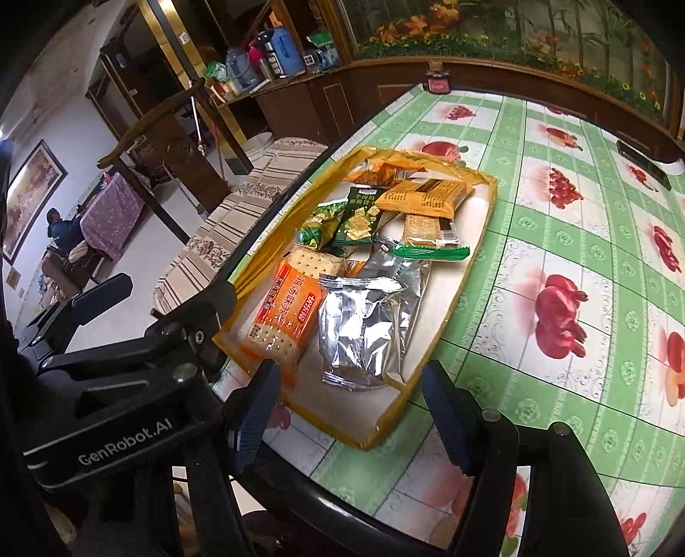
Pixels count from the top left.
Determine whether pixel (442, 160) is located at a distance greater than 7 inches from the camera. -> Yes
Given pixel (152, 348) and pixel (367, 248), return the one farther from the camera. -> Pixel (367, 248)
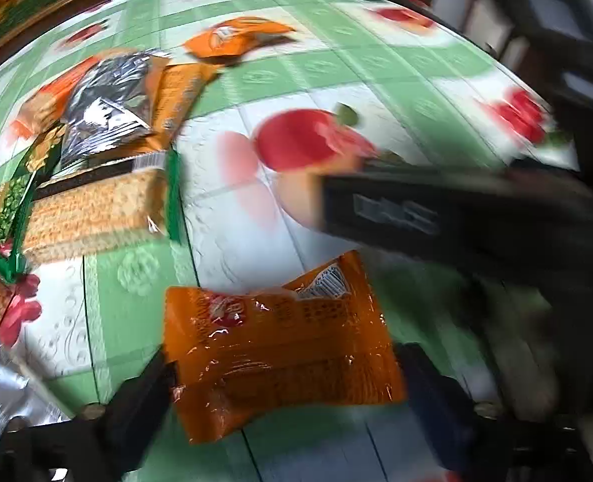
Determine whether pixel (337, 360) is located at a distance greater than 2 inches from the camera. -> Yes
Given pixel (153, 311) and pixel (388, 102), return the one farther from the camera. -> Pixel (388, 102)
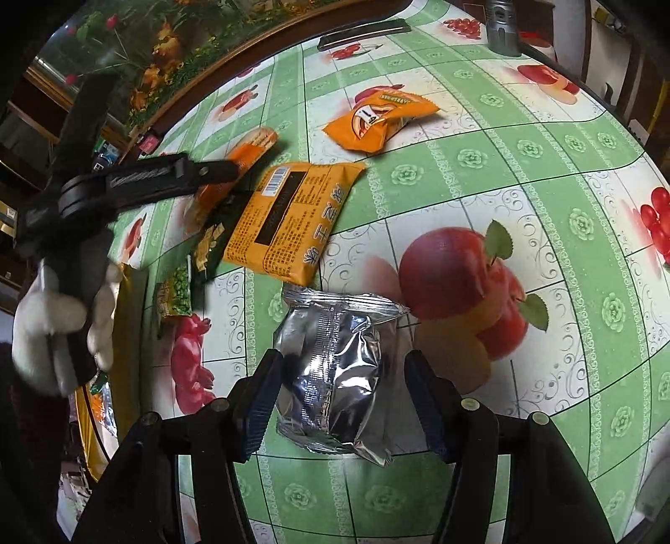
Determine whether pixel (481, 285) is located at a distance greater than 10 inches from the camera. -> No
Given pixel (274, 465) and pixel (235, 116), return the one farther from the camera. -> Pixel (235, 116)
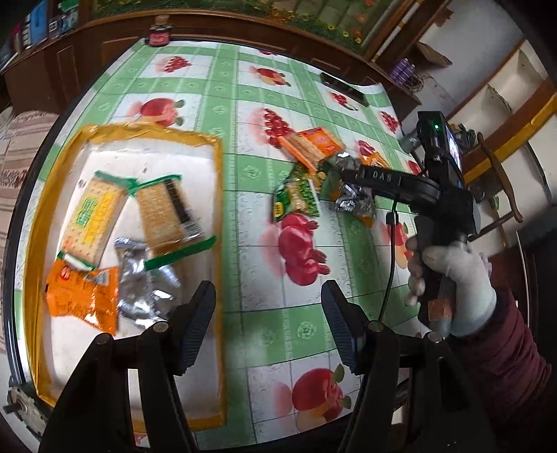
Determine whether pixel (376, 315) is located at a distance greater than 5 inches from the camera. -> Yes
Given pixel (276, 78) and pixel (209, 305), return the one farther from the camera. -> Pixel (276, 78)
